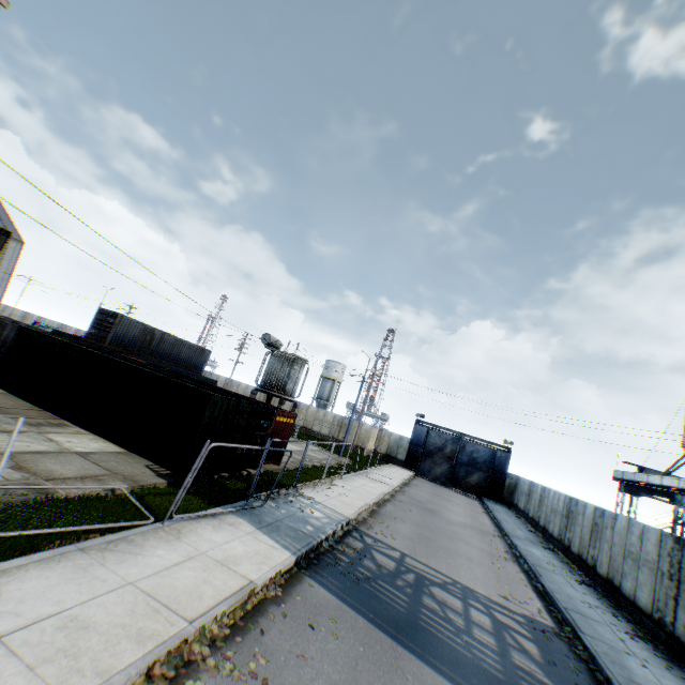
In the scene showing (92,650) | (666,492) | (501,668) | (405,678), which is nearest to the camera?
(92,650)

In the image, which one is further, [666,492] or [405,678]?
[666,492]

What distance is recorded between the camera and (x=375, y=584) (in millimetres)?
9164

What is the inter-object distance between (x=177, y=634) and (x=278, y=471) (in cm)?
1372

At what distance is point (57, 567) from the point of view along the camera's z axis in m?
5.62

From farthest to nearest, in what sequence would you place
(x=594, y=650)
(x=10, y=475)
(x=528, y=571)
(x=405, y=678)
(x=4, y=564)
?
(x=528, y=571)
(x=594, y=650)
(x=10, y=475)
(x=405, y=678)
(x=4, y=564)

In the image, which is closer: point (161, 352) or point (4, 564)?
point (4, 564)

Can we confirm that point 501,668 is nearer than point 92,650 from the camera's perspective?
No

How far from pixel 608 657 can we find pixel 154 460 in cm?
1483

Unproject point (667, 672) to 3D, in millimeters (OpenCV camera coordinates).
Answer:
(8729, 8872, 9203)

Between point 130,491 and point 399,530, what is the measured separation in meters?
10.9

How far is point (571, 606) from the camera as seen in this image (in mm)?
11930

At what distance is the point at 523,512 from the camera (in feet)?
103

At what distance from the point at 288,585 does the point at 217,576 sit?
5.75ft

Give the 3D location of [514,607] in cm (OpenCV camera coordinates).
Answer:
(539, 831, 1074)

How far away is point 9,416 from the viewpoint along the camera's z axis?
1236cm

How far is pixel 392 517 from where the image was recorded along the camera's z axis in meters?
16.9

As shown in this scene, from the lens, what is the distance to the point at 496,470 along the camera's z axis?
3881 centimetres

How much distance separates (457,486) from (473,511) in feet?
42.1

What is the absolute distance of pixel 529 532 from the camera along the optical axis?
24625mm

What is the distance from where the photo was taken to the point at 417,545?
13.8 metres

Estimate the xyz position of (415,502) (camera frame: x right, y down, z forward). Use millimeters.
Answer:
(4903, 10702, 22906)

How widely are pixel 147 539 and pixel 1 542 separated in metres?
2.36
